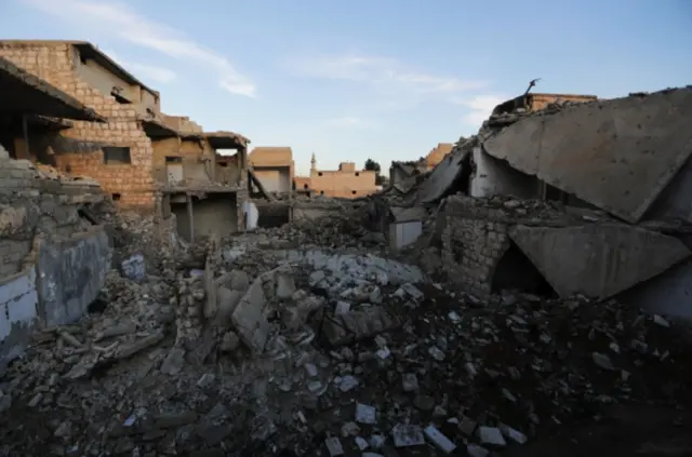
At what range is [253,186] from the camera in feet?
66.3

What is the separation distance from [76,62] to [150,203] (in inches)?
187

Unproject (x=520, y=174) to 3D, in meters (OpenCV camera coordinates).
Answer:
(3.63, -1.13, 7.45)

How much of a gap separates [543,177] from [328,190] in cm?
2089

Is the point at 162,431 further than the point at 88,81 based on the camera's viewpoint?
No

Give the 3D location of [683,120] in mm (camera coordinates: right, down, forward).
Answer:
(4387, -1404, 4645)

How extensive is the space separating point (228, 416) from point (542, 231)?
4.83m

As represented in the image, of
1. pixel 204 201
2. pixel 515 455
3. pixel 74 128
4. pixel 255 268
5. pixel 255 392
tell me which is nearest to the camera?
pixel 515 455

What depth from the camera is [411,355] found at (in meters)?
4.57

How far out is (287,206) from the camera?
703 inches

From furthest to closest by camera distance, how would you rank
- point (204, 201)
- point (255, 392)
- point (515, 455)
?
point (204, 201)
point (255, 392)
point (515, 455)

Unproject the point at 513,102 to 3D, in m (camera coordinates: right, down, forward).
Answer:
(5.23, -3.96, 11.21)

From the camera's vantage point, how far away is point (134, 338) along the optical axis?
5059mm

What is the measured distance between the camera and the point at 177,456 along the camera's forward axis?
3373mm

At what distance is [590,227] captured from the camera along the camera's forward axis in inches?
192

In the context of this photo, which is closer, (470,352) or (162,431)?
(162,431)

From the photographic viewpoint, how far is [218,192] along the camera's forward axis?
15.7 m

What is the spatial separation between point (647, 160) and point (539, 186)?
7.42 feet

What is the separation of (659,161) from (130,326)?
7.83 meters

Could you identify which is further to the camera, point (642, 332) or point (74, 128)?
point (74, 128)

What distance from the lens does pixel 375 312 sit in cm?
509

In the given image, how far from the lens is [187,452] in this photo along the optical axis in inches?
134

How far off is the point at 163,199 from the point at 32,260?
847cm
